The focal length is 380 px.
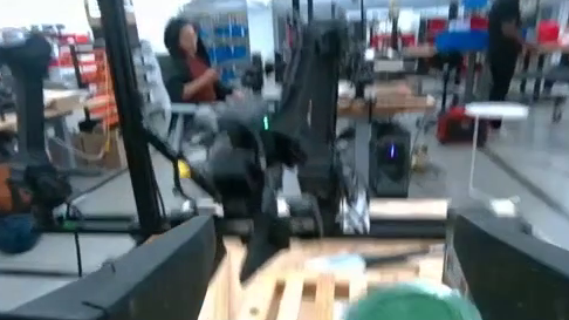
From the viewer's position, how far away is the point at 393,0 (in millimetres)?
4017

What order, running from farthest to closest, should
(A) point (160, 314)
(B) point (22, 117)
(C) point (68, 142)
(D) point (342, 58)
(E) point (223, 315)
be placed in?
(C) point (68, 142) > (B) point (22, 117) > (D) point (342, 58) > (E) point (223, 315) > (A) point (160, 314)

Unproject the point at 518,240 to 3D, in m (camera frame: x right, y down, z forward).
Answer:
(0.053, 0.018, 0.083)

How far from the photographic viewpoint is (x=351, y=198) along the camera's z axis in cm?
77.9

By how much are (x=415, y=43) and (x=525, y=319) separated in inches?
177.48

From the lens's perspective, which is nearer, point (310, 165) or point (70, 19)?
point (310, 165)

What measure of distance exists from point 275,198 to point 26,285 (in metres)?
2.487

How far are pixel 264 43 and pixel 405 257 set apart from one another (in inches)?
154.66

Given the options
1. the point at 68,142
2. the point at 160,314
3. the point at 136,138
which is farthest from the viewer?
the point at 68,142

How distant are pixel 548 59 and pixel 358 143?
3240 millimetres

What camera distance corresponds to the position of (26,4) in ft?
14.484

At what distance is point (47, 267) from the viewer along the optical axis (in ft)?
8.118

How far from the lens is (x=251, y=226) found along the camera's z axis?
0.433 metres

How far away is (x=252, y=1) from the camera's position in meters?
4.135

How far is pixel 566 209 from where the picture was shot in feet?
8.559

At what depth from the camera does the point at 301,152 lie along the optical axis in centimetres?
55.2

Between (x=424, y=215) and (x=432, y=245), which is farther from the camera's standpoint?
(x=424, y=215)

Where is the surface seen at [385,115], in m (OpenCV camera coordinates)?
(0.570, -0.249, 2.117)

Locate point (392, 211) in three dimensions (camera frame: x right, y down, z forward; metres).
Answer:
(0.238, 0.113, 0.820)

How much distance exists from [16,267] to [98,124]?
1802 mm

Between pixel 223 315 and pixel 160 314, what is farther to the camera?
pixel 223 315

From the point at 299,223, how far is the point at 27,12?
17.223 ft

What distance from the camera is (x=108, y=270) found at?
0.240 ft
